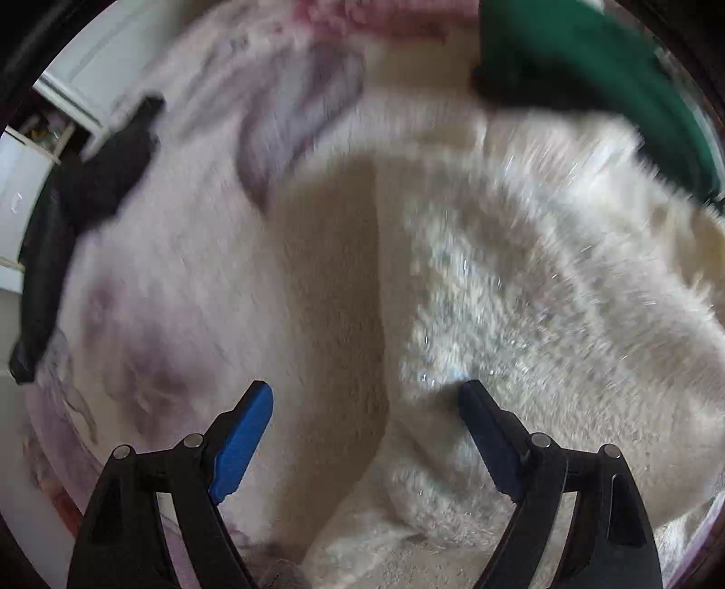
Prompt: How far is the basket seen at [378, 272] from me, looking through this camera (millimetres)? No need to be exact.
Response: No basket in view, so I can't say.

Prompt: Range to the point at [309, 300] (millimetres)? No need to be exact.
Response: It's about 155 millimetres away.

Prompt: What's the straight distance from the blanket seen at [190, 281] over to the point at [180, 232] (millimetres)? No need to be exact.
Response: I'd say 52 millimetres.

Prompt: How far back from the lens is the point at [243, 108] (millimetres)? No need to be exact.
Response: Close to 207 millimetres.

